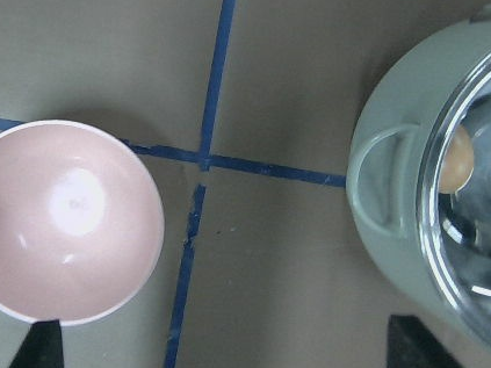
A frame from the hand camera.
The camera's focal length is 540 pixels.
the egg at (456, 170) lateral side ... Right.
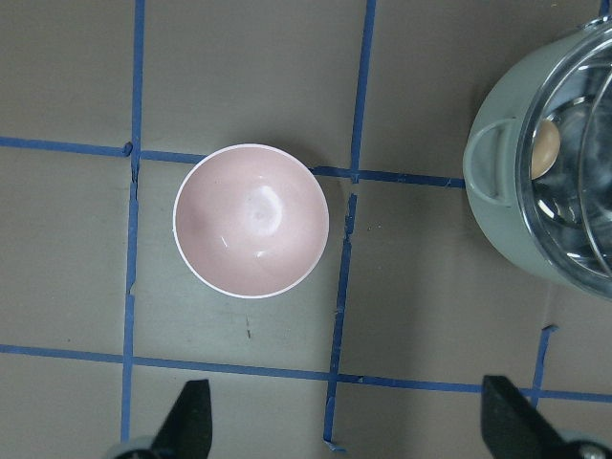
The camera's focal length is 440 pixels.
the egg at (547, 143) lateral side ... Right.
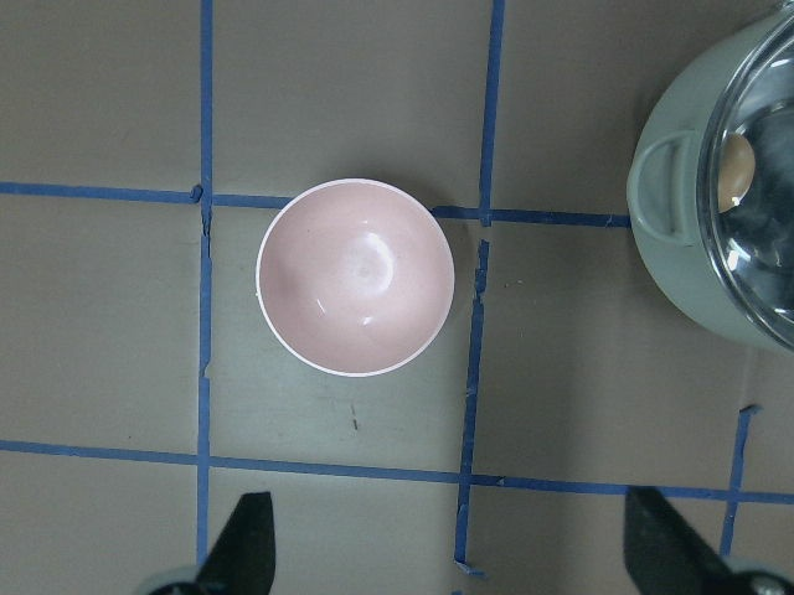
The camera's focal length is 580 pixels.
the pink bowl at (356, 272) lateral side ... Left.
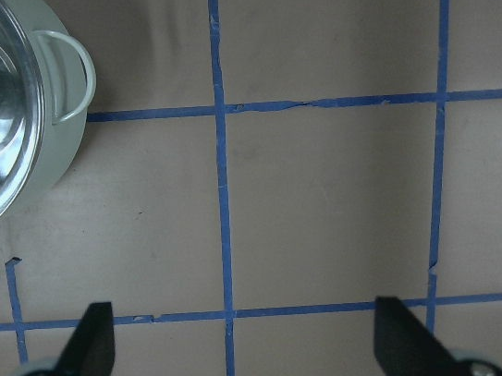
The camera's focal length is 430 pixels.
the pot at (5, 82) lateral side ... Left.
